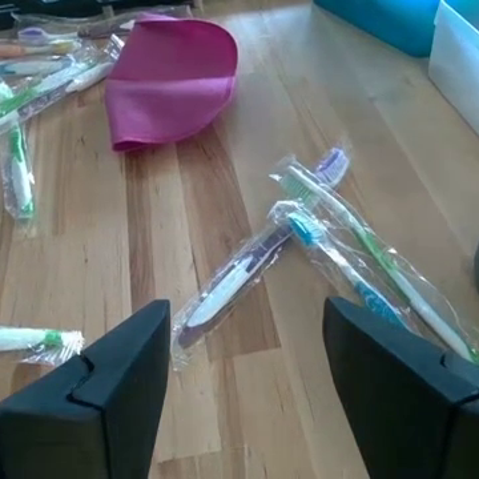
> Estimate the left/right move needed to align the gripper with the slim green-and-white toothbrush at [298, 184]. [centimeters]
right by 5.0 centimeters
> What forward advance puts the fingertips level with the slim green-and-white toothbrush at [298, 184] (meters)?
0.207 meters
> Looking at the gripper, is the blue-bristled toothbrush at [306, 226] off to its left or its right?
right
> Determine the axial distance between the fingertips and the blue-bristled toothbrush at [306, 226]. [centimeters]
17.2 centimeters
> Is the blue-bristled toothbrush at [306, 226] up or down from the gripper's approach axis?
down
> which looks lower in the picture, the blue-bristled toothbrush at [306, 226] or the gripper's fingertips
the gripper's fingertips
